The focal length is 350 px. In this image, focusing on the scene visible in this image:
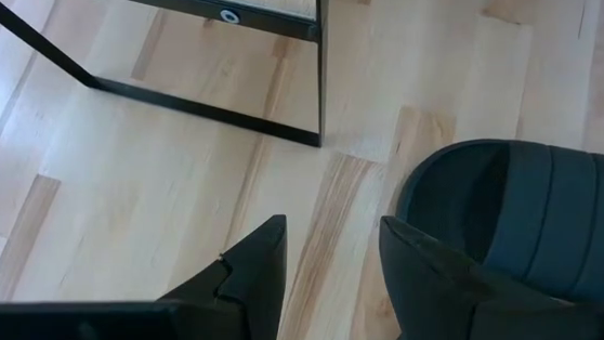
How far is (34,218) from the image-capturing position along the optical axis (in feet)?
0.901

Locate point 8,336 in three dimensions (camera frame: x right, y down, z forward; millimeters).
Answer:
(-30, 17, 36)

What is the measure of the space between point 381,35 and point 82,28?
26.0 centimetres

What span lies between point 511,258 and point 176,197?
23.1 cm

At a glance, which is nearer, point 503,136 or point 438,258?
point 438,258

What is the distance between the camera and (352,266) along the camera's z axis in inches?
9.96

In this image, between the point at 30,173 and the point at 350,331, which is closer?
the point at 350,331

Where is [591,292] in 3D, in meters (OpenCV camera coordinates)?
(0.156, 0.066, 0.187)

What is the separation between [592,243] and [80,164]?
35.3cm

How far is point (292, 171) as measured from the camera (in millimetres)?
270

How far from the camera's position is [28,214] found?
0.904 feet

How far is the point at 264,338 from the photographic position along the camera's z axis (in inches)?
2.99

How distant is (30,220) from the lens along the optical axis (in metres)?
0.274

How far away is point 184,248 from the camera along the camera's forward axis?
0.860 ft

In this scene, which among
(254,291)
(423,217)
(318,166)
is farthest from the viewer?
(318,166)

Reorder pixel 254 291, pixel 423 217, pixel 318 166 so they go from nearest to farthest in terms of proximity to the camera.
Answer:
1. pixel 254 291
2. pixel 423 217
3. pixel 318 166

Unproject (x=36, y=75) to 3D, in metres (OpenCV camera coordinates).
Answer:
(-0.231, -0.083, 0.302)

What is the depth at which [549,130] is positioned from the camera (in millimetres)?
263

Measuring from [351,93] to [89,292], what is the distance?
25.0 cm

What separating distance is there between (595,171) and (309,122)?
185 mm

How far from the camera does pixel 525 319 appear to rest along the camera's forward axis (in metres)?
0.046

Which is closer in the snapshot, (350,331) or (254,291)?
(254,291)

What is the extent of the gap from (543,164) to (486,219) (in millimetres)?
47
